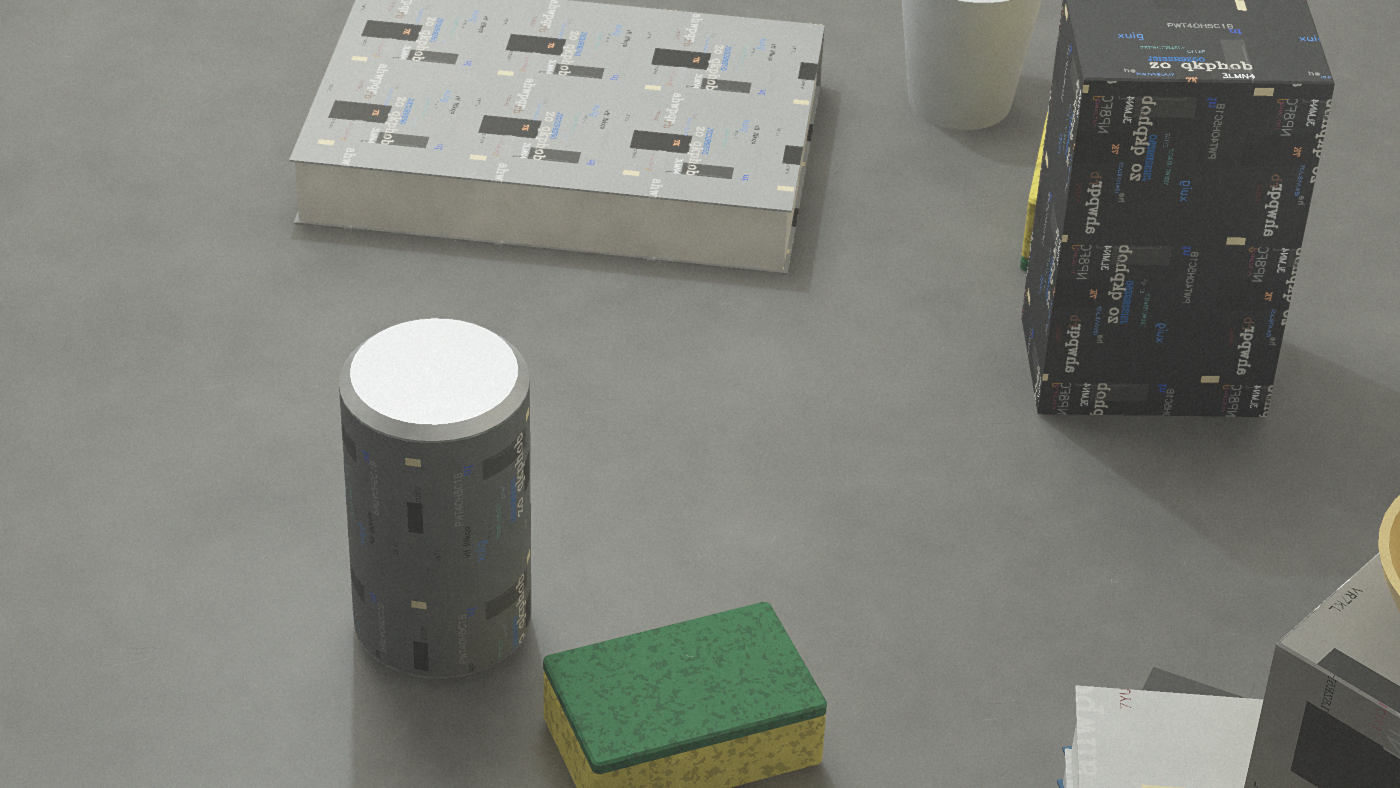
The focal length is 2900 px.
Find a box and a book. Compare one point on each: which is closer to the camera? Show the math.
Box: pixel (1172, 204), depth ≈ 112.0 cm
Book: pixel (566, 129), depth ≈ 127.4 cm
Compare the depths: 112.0 < 127.4
Closer: box
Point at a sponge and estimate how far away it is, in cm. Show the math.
Position in the image: (686, 705)
Edge pixels: (555, 741), (812, 678)
Size in the image = √((812 − 555)² + (741 − 678)²) = 265 px
Physical size ≈ 9.3 cm
Depth = focal length × physical size / size in the image = 2900 × 9.3 / 265 = 101.8 cm
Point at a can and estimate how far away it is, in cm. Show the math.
Position in the image: (438, 496)
Edge pixels: (433, 319), (437, 677)
Size in the image = √((437 − 433)² + (677 − 319)²) = 358 px
Physical size ≈ 13.2 cm
Depth = focal length × physical size / size in the image = 2900 × 13.2 / 358 = 106.9 cm
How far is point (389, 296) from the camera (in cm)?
123.4
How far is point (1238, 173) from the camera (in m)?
1.111
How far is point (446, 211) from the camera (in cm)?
125.8
